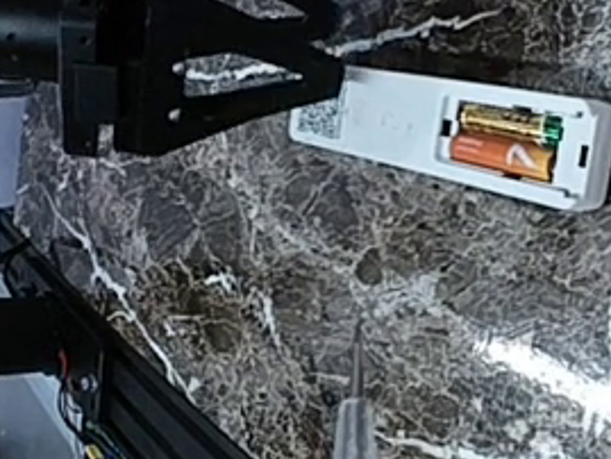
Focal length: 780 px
What's the depth to the surface at (35, 173), in m? Number only. 0.677
camera to the surface at (323, 148) distance pls
Give it in m. Number only. 0.320
between the surface at (237, 92) and the surface at (105, 260) which is further from camera surface at (105, 260)
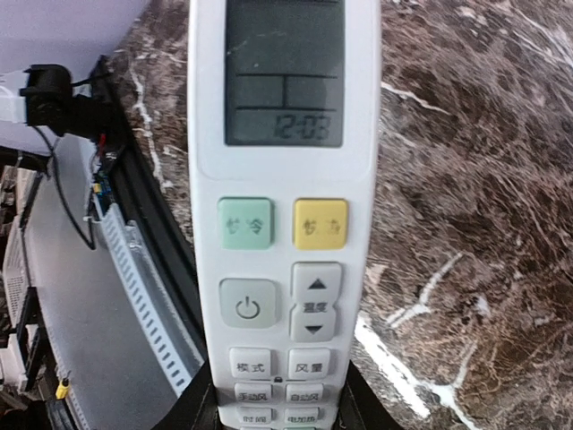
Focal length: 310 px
What's the depth to the surface at (119, 407), in m? Number only. 0.348
camera to the surface at (126, 142) distance pls
Give it in m. Number only. 0.381
between the surface at (138, 156) and the surface at (115, 88) which is further from camera surface at (115, 88)
